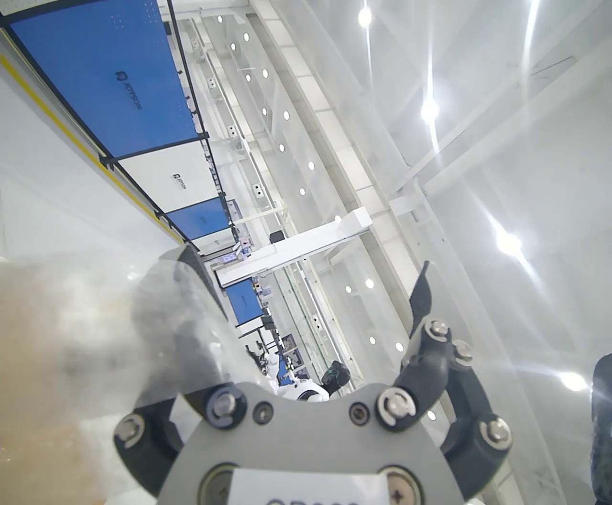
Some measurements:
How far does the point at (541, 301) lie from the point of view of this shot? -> approximately 381 centimeters
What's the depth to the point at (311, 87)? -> approximately 576 centimeters
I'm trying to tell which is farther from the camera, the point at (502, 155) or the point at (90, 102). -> the point at (502, 155)
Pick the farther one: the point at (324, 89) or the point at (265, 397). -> the point at (324, 89)
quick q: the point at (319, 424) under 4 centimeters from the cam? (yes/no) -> no
